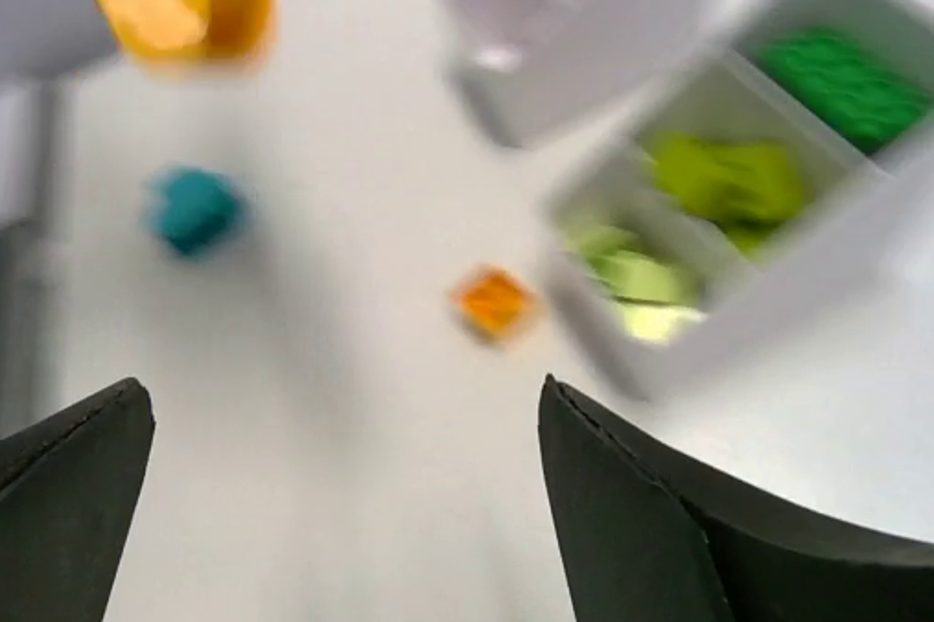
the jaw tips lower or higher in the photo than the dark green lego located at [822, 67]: lower
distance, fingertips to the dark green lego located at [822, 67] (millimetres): 277
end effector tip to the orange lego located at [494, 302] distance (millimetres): 264
